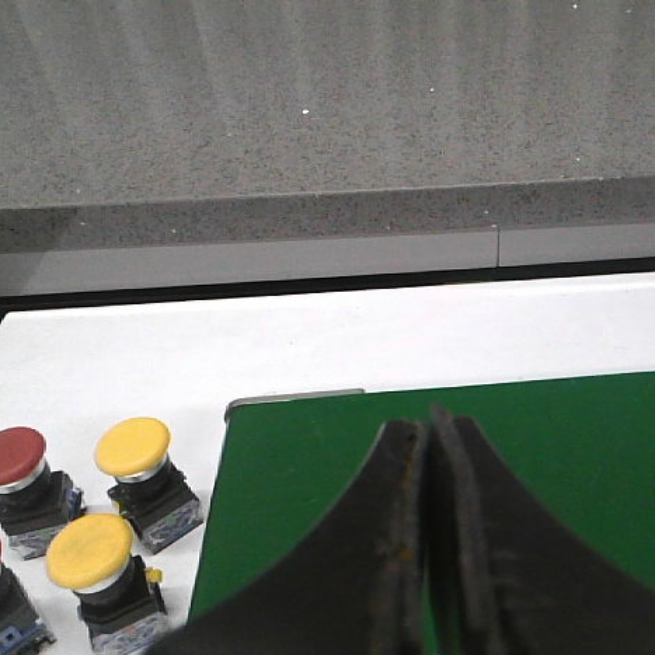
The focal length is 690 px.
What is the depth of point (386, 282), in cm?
59.5
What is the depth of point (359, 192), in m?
0.53
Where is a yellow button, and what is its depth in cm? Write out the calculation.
Pixel: (132, 448)
Edges: (97, 447), (167, 447)
Size in pixels = 167 - 97 = 70 px
Actual size ≈ 3.7 cm
Depth = focal length · actual size / size in pixels = 690 · 3.7 / 70 = 36.5 cm
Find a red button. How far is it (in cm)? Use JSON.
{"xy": [7, 456], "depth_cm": 36.3}
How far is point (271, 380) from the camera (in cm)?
50.4
